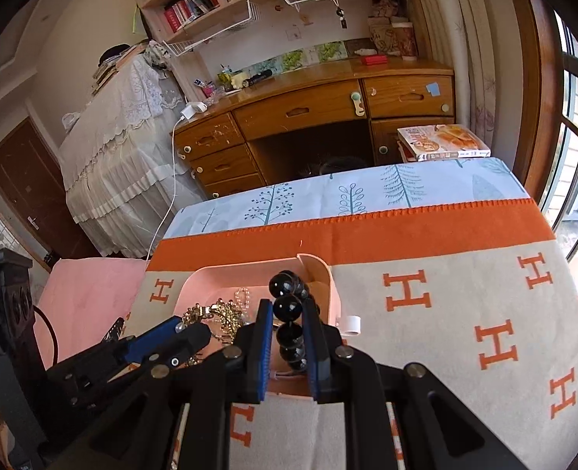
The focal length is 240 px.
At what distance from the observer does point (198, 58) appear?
1.022 metres

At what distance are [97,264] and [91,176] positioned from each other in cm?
80.1

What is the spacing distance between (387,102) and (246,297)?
768 millimetres

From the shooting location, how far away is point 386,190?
12.51 inches

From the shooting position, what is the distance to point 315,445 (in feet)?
0.464

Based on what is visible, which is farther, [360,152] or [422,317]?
[360,152]

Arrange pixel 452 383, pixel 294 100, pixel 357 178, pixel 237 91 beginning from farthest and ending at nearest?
1. pixel 237 91
2. pixel 294 100
3. pixel 357 178
4. pixel 452 383

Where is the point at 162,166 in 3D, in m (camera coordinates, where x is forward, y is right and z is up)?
(1.016, -0.622, 0.346)

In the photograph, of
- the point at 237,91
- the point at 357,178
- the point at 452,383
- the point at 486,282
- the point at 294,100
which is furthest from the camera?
the point at 237,91

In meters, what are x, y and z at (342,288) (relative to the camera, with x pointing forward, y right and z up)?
(0.241, 0.057, -0.056)

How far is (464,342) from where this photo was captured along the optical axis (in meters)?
0.154

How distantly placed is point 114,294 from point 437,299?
0.829 metres

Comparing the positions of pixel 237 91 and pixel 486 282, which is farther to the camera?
pixel 237 91

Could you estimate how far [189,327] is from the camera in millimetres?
143

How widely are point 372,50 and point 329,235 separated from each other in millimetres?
1070

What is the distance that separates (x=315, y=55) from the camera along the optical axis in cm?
99.4

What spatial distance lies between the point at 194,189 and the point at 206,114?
46.7 cm

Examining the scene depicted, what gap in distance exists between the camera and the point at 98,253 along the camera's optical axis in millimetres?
1886

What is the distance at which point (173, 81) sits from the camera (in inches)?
37.67

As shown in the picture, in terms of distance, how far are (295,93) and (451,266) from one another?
75.2 cm

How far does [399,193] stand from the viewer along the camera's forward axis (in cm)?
30.5

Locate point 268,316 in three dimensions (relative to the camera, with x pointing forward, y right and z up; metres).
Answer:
(0.100, -0.009, -0.036)

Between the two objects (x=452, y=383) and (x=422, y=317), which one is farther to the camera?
(x=422, y=317)
